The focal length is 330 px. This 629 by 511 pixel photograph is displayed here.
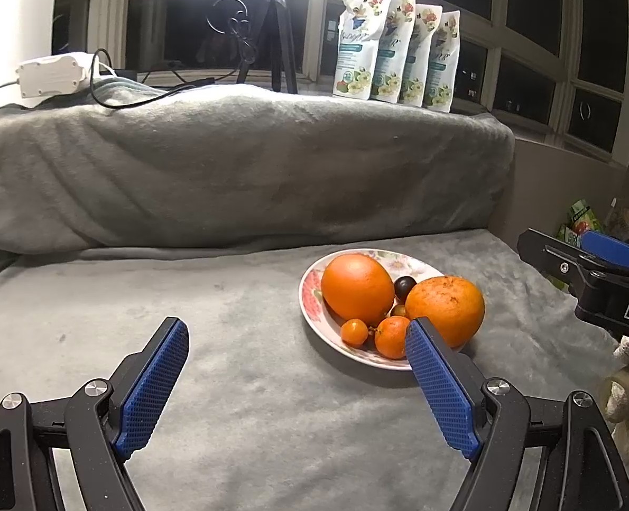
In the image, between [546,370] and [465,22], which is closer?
[546,370]

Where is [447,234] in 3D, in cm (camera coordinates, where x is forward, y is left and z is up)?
(51.5, -22.4, 3.3)

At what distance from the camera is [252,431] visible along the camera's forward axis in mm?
215

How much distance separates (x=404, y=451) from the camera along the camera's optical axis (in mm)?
207

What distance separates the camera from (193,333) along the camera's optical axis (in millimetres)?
290

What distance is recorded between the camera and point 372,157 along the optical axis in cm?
40.2

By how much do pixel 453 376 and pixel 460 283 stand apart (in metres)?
0.20

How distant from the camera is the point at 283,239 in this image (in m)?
0.43

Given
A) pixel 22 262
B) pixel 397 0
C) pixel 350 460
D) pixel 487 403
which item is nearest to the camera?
pixel 487 403

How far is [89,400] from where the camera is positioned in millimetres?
67

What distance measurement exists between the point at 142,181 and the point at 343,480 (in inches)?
13.67

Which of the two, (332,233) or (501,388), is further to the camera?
(332,233)

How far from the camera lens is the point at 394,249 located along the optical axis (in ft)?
1.50

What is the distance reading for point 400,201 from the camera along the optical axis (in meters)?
0.46

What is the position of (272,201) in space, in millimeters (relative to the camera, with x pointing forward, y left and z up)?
(383, 50, 64)

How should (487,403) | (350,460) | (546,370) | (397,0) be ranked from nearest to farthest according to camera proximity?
1. (487,403)
2. (350,460)
3. (546,370)
4. (397,0)

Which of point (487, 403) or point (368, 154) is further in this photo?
point (368, 154)

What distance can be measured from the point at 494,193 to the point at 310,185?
1.155 ft

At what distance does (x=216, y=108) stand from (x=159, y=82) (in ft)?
2.73

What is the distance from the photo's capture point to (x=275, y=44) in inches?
15.64

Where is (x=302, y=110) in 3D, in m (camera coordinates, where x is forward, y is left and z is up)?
(0.348, 0.013, 0.167)

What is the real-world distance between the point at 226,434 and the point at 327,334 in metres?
0.12

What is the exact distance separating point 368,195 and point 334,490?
355 mm
